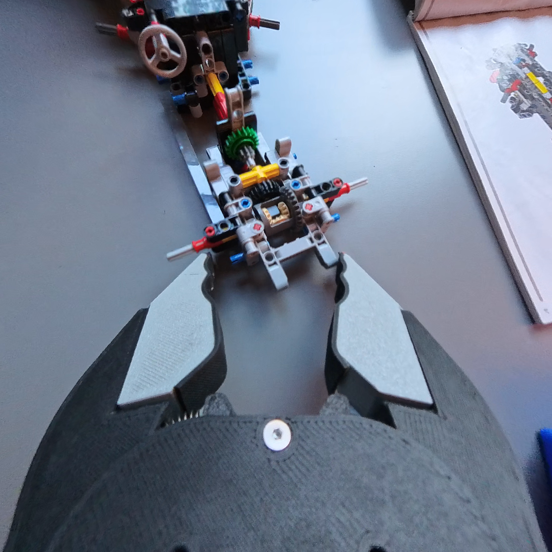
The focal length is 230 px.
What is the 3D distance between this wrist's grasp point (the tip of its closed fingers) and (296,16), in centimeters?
21.6

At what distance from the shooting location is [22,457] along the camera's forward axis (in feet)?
0.40

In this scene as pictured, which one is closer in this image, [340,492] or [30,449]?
[340,492]

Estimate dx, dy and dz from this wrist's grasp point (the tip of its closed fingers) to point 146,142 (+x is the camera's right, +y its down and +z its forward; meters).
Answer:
(-0.093, -0.083, 0.015)

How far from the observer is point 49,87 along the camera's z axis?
0.17 m

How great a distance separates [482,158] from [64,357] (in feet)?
1.02

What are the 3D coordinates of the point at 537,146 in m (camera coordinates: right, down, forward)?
(0.198, -0.098, 0.176)

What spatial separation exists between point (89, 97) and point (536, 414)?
36.8cm

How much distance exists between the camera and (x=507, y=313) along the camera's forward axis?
151 millimetres

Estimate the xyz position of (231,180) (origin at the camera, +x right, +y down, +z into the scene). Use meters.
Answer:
(-0.027, -0.056, 0.137)

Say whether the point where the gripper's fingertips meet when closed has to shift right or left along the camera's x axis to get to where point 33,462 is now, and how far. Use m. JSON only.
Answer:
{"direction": "left", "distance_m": 0.050}

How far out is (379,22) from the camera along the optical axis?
202 mm

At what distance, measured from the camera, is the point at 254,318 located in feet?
0.47

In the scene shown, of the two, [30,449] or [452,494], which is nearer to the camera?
[452,494]

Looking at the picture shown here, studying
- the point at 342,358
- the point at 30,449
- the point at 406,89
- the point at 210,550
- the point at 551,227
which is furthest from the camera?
the point at 406,89

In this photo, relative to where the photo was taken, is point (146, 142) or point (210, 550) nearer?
point (210, 550)

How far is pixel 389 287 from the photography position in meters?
0.15

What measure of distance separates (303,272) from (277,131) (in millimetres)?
110

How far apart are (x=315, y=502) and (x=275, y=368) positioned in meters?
0.10

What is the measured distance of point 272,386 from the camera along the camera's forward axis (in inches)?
5.37

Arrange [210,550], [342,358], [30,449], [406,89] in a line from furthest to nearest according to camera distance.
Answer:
[406,89], [30,449], [342,358], [210,550]

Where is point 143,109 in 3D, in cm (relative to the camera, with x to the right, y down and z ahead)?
(-10.0, -12.5, 17.4)

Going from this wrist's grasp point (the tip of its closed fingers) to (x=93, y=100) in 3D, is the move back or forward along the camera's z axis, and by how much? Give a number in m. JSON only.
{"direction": "forward", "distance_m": 0.021}

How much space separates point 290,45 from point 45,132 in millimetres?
200

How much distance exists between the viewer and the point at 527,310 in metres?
0.15

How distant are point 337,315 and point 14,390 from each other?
0.18 m

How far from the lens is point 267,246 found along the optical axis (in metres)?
0.13
